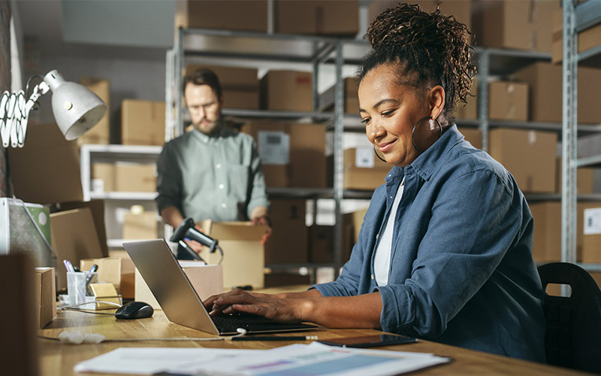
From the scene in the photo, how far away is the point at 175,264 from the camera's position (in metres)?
0.92

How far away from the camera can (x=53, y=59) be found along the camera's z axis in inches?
215

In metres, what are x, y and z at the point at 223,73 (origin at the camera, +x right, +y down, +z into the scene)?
(-0.47, -0.70, 3.39)

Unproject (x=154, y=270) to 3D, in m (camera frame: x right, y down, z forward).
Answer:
(-0.28, 0.16, 1.06)

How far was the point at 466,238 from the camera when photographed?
946mm

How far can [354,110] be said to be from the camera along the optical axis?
355 cm

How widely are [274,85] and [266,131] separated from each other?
302 millimetres

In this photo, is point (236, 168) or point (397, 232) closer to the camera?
point (397, 232)

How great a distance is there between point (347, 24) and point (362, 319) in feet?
9.39

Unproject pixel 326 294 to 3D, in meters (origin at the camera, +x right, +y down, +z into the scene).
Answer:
(0.06, 0.24, 1.26)

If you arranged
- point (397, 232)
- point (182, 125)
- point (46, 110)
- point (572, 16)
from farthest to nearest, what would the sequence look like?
point (46, 110) > point (182, 125) > point (572, 16) > point (397, 232)

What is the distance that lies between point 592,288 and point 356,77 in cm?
68

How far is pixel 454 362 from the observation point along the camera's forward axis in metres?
0.65

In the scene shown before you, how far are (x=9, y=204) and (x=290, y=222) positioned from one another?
2141 millimetres

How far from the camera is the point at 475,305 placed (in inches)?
39.3

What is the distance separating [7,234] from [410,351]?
1119mm

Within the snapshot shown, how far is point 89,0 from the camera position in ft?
15.1

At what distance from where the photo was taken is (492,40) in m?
3.66

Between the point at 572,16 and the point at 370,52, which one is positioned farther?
the point at 572,16

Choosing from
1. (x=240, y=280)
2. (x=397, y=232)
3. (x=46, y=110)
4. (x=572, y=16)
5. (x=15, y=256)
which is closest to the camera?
(x=15, y=256)

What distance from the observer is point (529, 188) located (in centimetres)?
361

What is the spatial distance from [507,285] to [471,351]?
1.05ft

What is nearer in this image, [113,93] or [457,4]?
[457,4]
